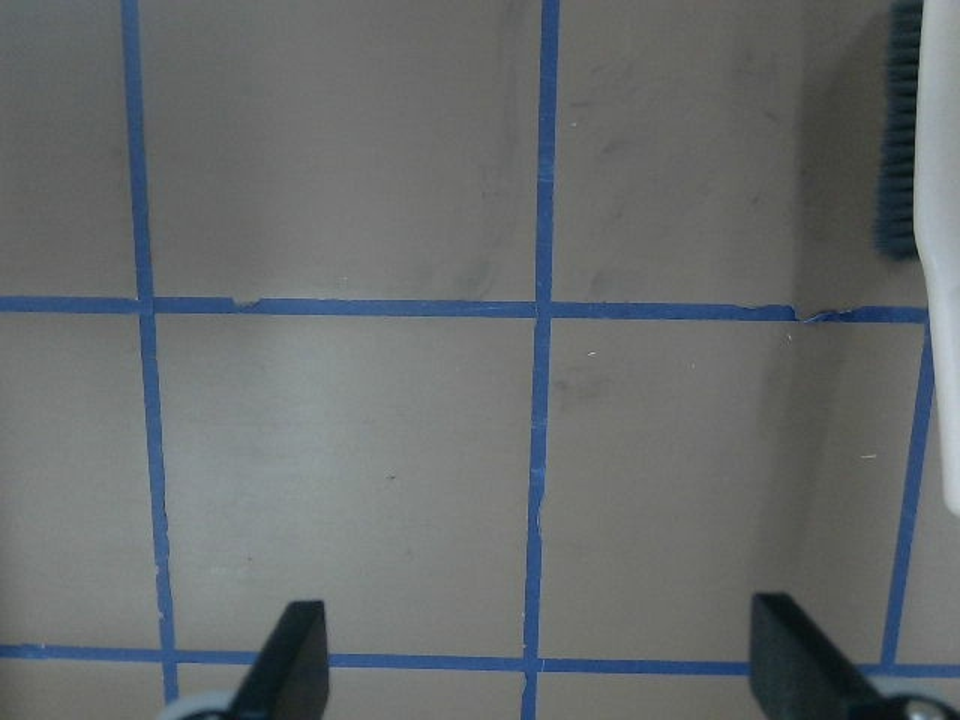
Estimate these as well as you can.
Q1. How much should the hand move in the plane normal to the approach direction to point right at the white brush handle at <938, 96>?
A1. 0.218 m to the right, 0.174 m up

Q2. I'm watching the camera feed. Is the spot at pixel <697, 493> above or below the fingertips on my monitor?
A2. above

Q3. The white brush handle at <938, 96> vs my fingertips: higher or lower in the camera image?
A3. higher

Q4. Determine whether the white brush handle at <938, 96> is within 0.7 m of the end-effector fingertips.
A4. yes

